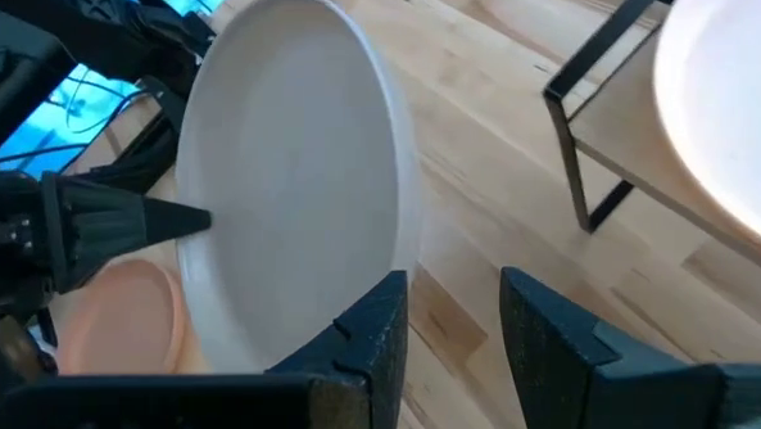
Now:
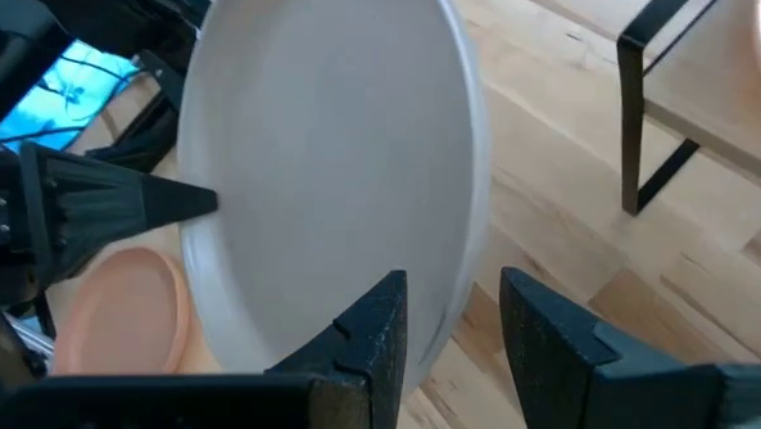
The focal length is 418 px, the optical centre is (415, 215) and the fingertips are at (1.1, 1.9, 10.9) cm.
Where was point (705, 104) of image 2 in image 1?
[622, 145]
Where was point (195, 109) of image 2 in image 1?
[194, 140]
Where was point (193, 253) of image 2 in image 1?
[188, 267]
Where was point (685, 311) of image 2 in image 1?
[633, 319]
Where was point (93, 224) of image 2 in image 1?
[102, 241]
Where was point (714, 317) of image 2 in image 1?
[657, 325]
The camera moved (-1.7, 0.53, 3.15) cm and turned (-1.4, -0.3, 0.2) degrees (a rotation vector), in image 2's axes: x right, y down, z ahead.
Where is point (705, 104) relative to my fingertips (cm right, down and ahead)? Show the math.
In image 1: (622, 145)
Lens distortion: small
Corrected for the turn = (622, 145) rotated by (1.4, 0.3, -0.2) degrees = (625, 134)
Disparity in x = 625 - 705 = -80 px
Pixels from centre = 625 - 415 = 210 px
Depth = (focal length × move right - pixels from centre × move ahead) / disparity = (418 × (-1.7) - 210 × 3.15) / (-80) = (-710.6 - 661.5) / (-80) = -1372.1 / (-80) = 17.2 cm
Right of the camera = (x - centre x) × depth / focal length = (705 - 415) × 17.2 / 418 = 11.9 cm
Down from the camera = (y - centre y) × depth / focal length = (104 - 215) × 17.2 / 418 = -4.6 cm
Offset = (right, down, depth) - fingertips = (11.9, -4.6, 17.2) - (1.1, 1.9, 10.9) = (10.8, -6.5, 6.3) cm
Between the fingers? no
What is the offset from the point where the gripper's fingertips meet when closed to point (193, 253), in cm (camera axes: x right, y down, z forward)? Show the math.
In image 1: (188, 267)
Lens distortion: small
Corrected for the turn = (188, 267) rotated by (1.4, 0.3, -0.2) degrees = (192, 257)
Disparity in y = 257 - 253 = 4 px, too small to triangulate
Depth ≈ 21.8 cm
Right of the camera = (x - centre x) × depth / focal length = (193 - 415) × 21.8 / 418 = -11.6 cm
Down from the camera = (y - centre y) × depth / focal length = (253 - 215) × 21.8 / 418 = 2.0 cm
Offset = (right, down, depth) - fingertips = (-11.6, 2.0, 21.8) - (1.1, 1.9, 10.9) = (-12.7, 0.1, 10.9) cm
Between the fingers? no
